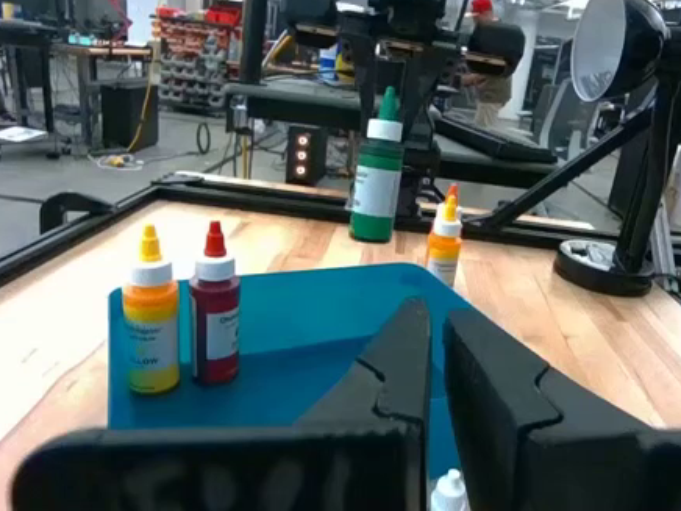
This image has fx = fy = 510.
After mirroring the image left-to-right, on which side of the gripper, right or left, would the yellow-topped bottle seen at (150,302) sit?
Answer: right
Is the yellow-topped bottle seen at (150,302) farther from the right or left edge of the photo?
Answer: right
